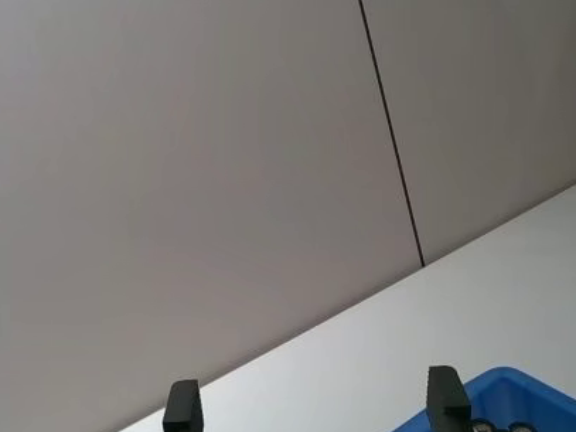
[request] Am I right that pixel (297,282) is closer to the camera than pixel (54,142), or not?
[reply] No
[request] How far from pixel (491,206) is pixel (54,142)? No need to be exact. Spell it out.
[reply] Fifty-one centimetres
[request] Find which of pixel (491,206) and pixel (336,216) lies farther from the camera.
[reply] Pixel (491,206)
